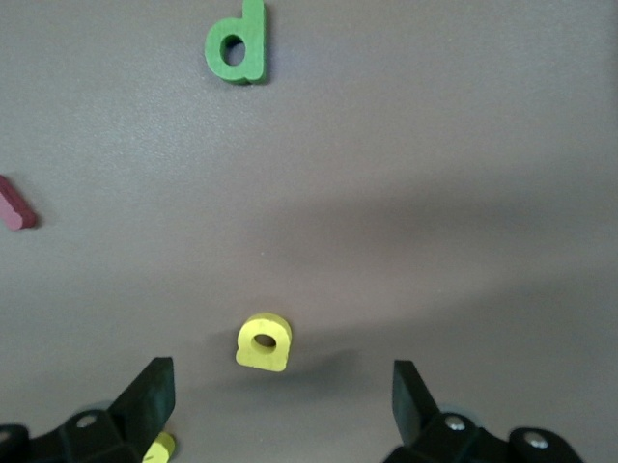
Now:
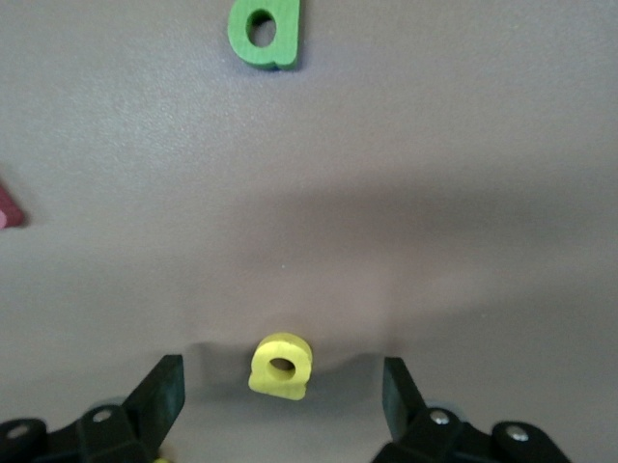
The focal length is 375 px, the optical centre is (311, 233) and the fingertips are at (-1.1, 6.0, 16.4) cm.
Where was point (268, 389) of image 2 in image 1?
[253, 362]
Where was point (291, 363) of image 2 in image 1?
[272, 338]
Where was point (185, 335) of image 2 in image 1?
[180, 318]
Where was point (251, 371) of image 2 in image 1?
[237, 347]
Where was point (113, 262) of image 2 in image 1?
[115, 256]
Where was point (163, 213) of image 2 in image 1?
[157, 211]
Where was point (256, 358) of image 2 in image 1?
[241, 335]
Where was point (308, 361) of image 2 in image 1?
[287, 336]
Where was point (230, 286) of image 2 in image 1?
[218, 273]
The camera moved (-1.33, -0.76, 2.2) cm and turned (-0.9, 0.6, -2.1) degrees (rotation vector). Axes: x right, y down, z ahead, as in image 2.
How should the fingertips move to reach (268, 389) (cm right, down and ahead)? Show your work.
Match in image 1: (253, 362)
Lens distortion: small
With the camera's turn undone = (253, 362) rotated by (0.9, -0.6, 2.1) degrees = (245, 353)
Disparity in y = 353 - 389 = -36 px
Pixels from centre = 353 - 233 = 120 px
Depth = (focal length * move down - pixels from centre * move ahead) / disparity = (375 * (-0.76) - 120 * 2.2) / (-36) = (-285 - 264) / (-36) = -549 / (-36) = 15.2 cm
Right of the camera = (x - centre x) * depth / focal length = (268 - 311) * 15.2 / 375 = -1.7 cm
Down from the camera = (y - centre y) * depth / focal length = (389 - 233) * 15.2 / 375 = 6.3 cm
From the fingertips = (right, down, depth) - fingertips = (-1.7, 6.3, 15.2) - (-1.1, 6.0, 16.4) = (-0.6, 0.3, -1.2) cm
Between the fingers? yes
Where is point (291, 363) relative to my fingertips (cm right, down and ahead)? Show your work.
Match in image 1: (272, 338)
Lens distortion: small
With the camera's turn undone = (272, 338) rotated by (0.9, -0.6, 2.1) degrees = (264, 330)
Disparity in y = 330 - 363 = -33 px
Pixels from centre = 330 - 233 = 97 px
Depth = (focal length * move down - pixels from centre * move ahead) / disparity = (375 * (-0.76) - 97 * 2.2) / (-33) = (-285 - 213.4) / (-33) = -498.4 / (-33) = 15.1 cm
Right of the camera = (x - centre x) * depth / focal length = (291 - 311) * 15.1 / 375 = -0.8 cm
Down from the camera = (y - centre y) * depth / focal length = (363 - 233) * 15.1 / 375 = 5.2 cm
From the fingertips = (right, down, depth) - fingertips = (-0.8, 5.2, 15.1) - (-1.1, 6.0, 16.4) = (0.3, -0.8, -1.3) cm
Between the fingers? yes
